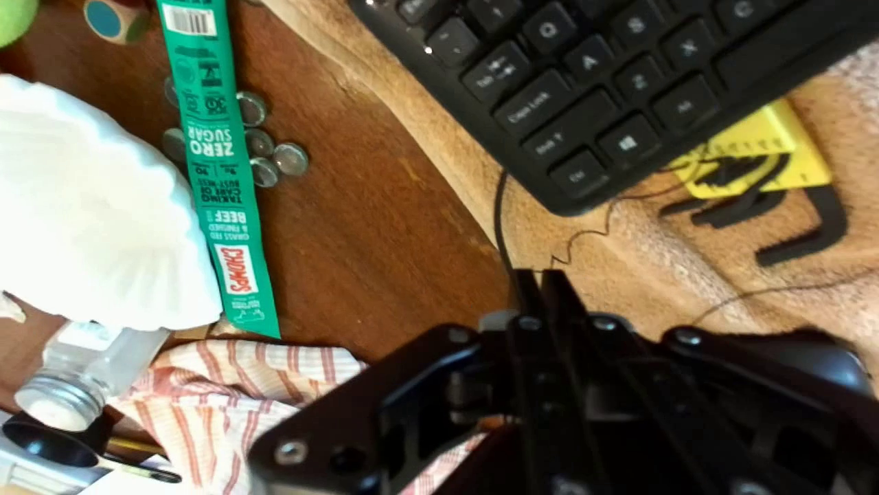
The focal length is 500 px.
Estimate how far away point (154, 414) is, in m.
0.469
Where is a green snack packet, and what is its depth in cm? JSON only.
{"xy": [212, 158], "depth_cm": 26.7}
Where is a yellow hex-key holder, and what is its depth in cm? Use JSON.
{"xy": [776, 148], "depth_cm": 21.2}
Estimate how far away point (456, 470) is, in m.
0.084
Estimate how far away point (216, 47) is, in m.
0.233
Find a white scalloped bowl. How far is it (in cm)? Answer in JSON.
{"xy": [96, 205], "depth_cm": 31.8}
